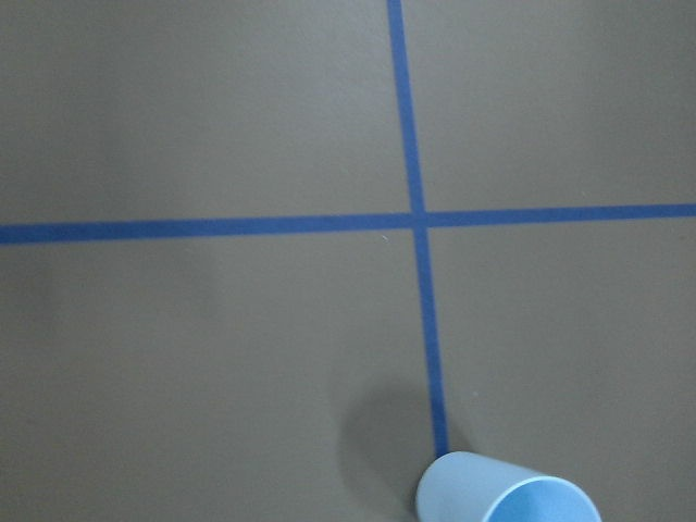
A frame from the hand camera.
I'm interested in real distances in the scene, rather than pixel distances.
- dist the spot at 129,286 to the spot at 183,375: 5.6 cm
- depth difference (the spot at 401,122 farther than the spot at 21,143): 5.9 cm
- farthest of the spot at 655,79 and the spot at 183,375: The spot at 655,79
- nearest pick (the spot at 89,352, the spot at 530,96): The spot at 89,352
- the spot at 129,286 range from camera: 26.9 cm
